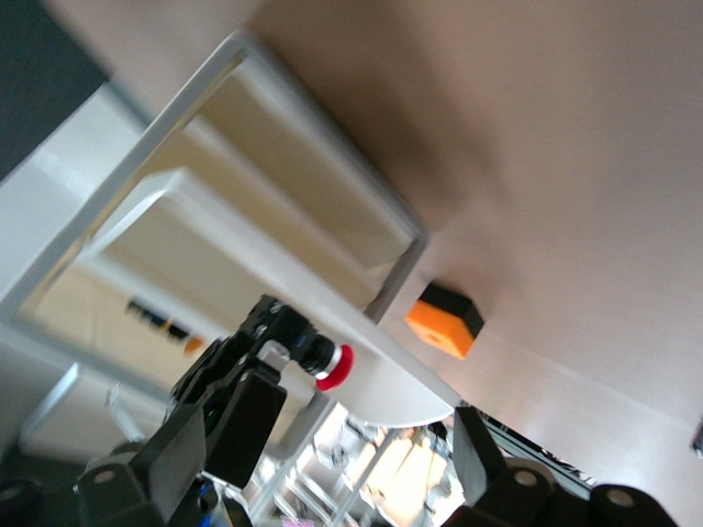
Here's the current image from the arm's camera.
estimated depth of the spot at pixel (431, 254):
20.9 inches.
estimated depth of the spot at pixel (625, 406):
21.7 inches.
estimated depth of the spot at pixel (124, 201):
12.1 inches.
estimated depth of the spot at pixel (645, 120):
8.3 inches.
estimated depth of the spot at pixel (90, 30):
23.6 inches.
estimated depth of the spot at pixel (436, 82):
11.0 inches.
